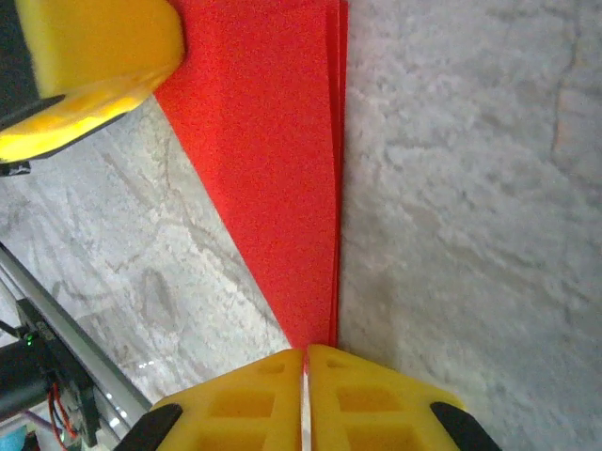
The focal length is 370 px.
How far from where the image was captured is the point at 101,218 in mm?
185

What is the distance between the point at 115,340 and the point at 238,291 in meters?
0.146

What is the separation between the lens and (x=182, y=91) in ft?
0.354

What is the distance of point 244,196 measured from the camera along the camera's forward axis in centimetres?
10.0

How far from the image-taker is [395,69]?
65 mm

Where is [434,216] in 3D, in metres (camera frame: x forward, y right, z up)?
(0.067, 0.024, 0.002)

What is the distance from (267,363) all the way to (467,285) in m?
0.045

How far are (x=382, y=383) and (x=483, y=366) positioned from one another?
1.9cm

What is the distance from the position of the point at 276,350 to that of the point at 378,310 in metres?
0.042

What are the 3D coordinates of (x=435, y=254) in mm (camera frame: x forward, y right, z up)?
(69, 25, -5)

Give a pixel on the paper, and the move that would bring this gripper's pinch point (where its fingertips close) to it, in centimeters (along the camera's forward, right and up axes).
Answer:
[273, 169], offset (-0.4, -0.8, 4.9)

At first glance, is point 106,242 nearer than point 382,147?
No

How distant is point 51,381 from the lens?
0.327 m

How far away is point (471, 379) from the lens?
0.069 metres

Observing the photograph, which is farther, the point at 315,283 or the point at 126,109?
the point at 126,109

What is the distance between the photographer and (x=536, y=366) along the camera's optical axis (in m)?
0.061

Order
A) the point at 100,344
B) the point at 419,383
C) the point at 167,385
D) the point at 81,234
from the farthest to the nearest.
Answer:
the point at 100,344 > the point at 81,234 > the point at 167,385 > the point at 419,383

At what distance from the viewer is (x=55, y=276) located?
288 millimetres
